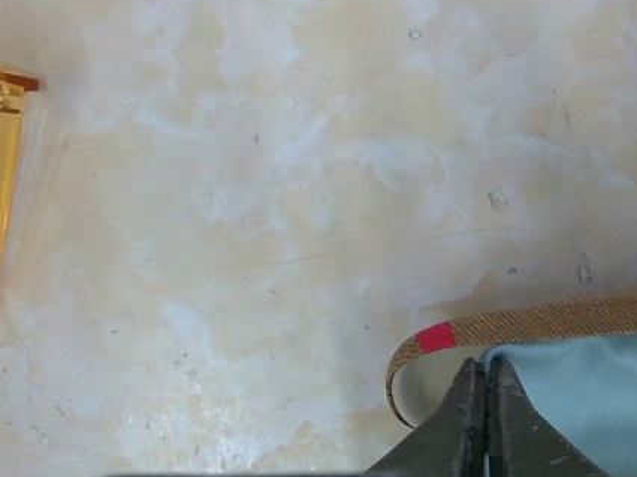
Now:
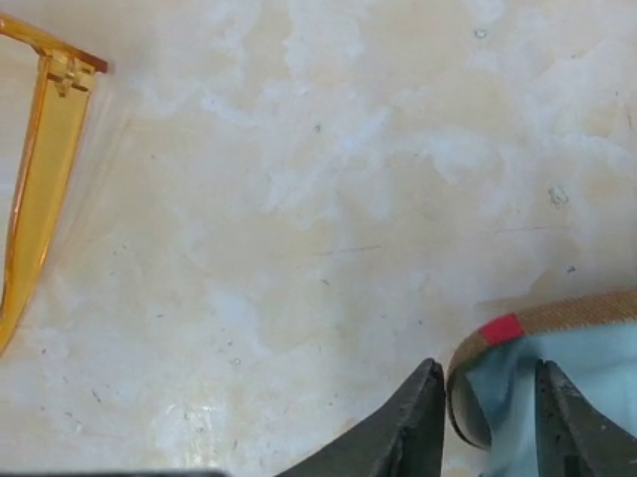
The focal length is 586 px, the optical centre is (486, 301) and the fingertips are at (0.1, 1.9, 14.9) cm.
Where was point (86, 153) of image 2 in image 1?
[26, 174]
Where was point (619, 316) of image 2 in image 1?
[550, 332]
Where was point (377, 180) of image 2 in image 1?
[318, 189]
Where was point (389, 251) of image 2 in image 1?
[334, 260]
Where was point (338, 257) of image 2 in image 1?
[284, 268]
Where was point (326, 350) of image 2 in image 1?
[278, 358]
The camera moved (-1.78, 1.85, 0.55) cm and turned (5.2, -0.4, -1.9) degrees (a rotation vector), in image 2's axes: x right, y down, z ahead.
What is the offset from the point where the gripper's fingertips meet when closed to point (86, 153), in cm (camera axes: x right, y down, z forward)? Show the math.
In image 1: (26, 174)
Lens distortion: small
With the camera's turn undone = (26, 174) rotated by (-5.2, 0.4, 1.9) degrees = (44, 215)
Disparity in y = 215 - 153 = 62 px
Pixels from centre = 215 - 301 = -86 px
Depth = (focal length × move down - pixels from centre × move ahead) / disparity = (586 × 1.85 - (-86) × 0.55) / 62 = (1084.1 - (-47.3)) / 62 = 1131.4 / 62 = 18.2 cm
Right of the camera ≈ -12.6 cm
Down from the camera ≈ -4.7 cm
Offset = (right, down, depth) - fingertips = (-12.6, -4.7, 18.2) - (0.1, 1.9, 14.9) = (-12.7, -6.6, 3.3) cm
Would the fingertips close on that exact spot? no
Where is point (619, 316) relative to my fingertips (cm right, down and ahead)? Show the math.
In image 1: (550, 332)
Lens distortion: small
With the camera's turn undone = (550, 332) rotated by (-5.2, 0.4, 1.9) degrees = (553, 388)
Disparity in y = 388 - 316 = 72 px
Pixels from centre = 388 - 301 = 87 px
Depth = (focal length × move down - pixels from centre × move ahead) / disparity = (586 × 1.85 - 87 × 0.55) / 72 = (1084.1 - 47.85) / 72 = 1036.25 / 72 = 14.4 cm
Right of the camera = (x - centre x) × depth / focal length = (619 - 486) × 14.4 / 586 = 3.3 cm
Down from the camera = (y - centre y) × depth / focal length = (316 - 301) × 14.4 / 586 = 0.4 cm
Offset = (right, down, depth) - fingertips = (3.3, 0.4, 14.4) - (0.1, 1.9, 14.9) = (3.2, -1.5, -0.5) cm
Would the fingertips close on that exact spot? maybe
